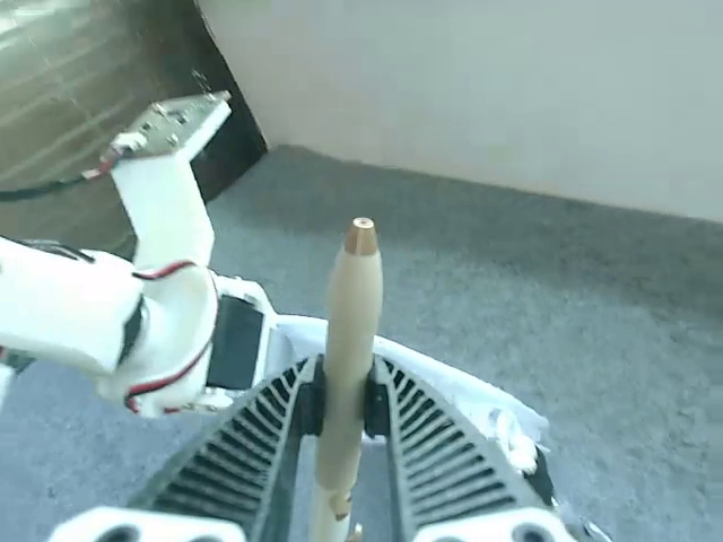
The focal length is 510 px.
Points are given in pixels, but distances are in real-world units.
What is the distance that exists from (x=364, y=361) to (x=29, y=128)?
0.625 metres

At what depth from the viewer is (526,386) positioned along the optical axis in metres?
0.382

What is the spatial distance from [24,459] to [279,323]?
43.2 cm

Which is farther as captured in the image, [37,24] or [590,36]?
[37,24]

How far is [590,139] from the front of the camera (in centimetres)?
44.7

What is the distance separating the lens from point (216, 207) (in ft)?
2.291

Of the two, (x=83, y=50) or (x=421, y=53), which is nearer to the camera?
(x=421, y=53)

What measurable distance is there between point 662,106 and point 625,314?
162 mm

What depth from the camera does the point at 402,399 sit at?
109 millimetres

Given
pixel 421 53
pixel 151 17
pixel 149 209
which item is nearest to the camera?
pixel 149 209

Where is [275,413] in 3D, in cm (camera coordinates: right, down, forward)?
(-2.0, 2.9, 10.3)

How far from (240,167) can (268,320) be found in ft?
2.029

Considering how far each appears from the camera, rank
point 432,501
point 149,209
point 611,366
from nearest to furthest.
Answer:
1. point 432,501
2. point 149,209
3. point 611,366

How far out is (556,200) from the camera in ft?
1.662

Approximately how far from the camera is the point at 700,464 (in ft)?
1.028

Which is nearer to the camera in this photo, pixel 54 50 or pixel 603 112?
pixel 603 112

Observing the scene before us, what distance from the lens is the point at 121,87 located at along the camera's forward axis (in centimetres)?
62.4

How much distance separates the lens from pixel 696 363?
1.171 feet

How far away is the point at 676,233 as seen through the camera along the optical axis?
1.429ft

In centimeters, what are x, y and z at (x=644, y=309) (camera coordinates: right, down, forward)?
(20.9, 3.0, 39.7)

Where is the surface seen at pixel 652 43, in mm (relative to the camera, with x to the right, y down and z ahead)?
(198, -163, 365)

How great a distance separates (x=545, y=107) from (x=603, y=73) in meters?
0.059

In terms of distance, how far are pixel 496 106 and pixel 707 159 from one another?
180mm
